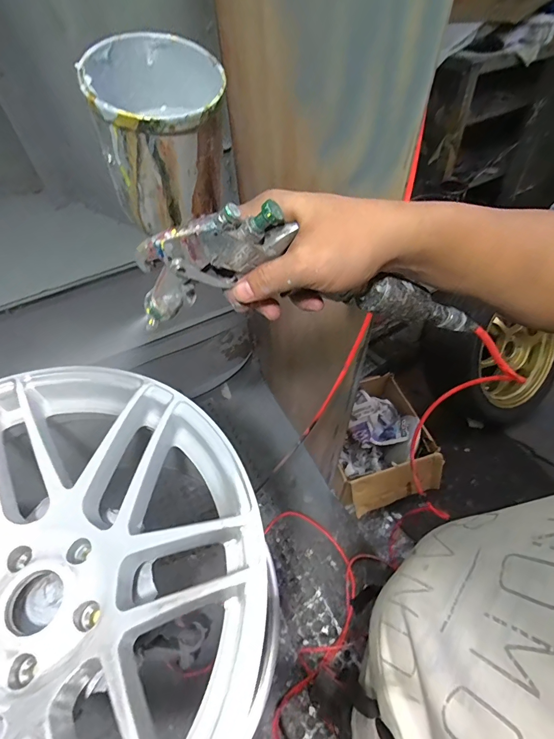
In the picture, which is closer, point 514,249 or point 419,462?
point 514,249

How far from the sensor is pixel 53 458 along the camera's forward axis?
18.93 inches

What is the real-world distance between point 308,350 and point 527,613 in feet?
2.823

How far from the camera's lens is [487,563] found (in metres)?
0.305

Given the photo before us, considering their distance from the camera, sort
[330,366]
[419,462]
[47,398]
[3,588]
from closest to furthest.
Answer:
[3,588] → [47,398] → [330,366] → [419,462]

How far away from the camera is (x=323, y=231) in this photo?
0.794 feet

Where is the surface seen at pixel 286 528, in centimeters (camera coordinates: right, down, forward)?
(3.4, 57.7, 137.9)

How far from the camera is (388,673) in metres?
0.329

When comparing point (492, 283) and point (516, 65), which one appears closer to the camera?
point (492, 283)

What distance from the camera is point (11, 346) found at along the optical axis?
4.239ft

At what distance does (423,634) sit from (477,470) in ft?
4.496

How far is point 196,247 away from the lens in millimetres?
252

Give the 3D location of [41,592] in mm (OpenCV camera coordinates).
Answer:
(-279, 265, 449)

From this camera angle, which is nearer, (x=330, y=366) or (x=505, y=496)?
(x=330, y=366)

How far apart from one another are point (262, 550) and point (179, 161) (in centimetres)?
32.7

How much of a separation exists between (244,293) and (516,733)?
1.009ft

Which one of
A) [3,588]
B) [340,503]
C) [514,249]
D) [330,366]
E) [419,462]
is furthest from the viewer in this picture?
[340,503]

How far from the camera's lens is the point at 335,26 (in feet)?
1.685

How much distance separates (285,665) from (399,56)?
1.418m

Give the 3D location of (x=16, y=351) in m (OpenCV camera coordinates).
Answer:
(-0.899, -0.061, 1.308)

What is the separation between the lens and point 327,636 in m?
1.161

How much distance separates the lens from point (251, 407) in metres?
1.725

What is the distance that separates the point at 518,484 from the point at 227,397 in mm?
1211
